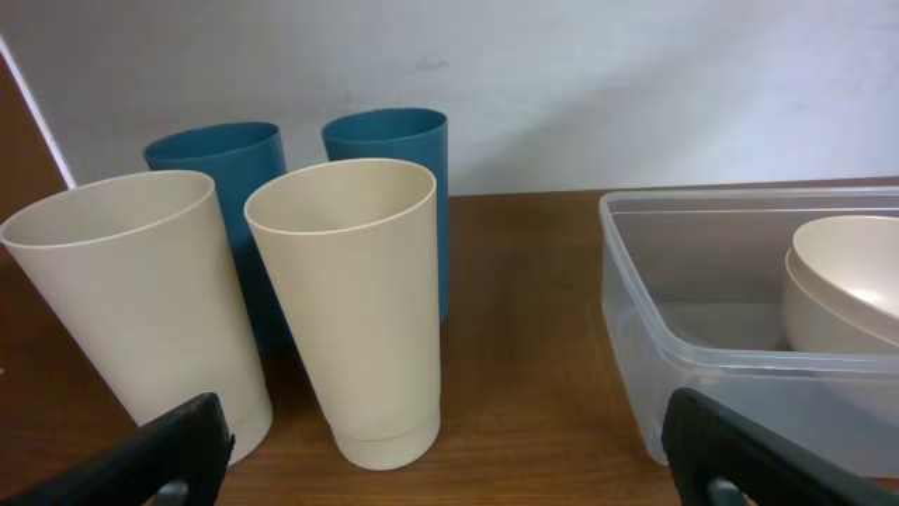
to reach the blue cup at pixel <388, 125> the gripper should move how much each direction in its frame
left by 4.8 cm, up by 0.7 cm, forward by 28.5 cm

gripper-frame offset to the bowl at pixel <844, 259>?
right by 29.6 cm, down by 8.1 cm, forward by 23.3 cm

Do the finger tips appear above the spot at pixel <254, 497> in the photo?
yes

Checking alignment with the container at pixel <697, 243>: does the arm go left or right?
right

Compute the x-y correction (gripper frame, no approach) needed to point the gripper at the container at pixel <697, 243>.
right by 19.7 cm, down by 8.0 cm

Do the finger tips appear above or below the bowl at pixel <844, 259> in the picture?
below

